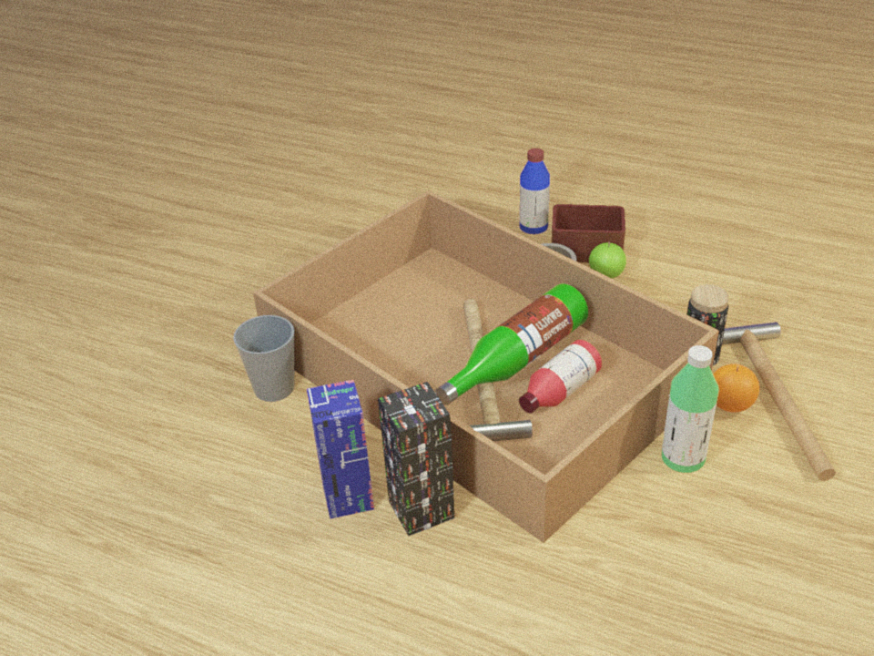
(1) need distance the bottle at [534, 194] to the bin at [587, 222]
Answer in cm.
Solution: Around 11 cm
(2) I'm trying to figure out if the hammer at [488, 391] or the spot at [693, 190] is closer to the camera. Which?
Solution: The hammer at [488, 391]
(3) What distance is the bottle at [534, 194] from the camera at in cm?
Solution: Around 186 cm
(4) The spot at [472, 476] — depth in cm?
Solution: Around 141 cm
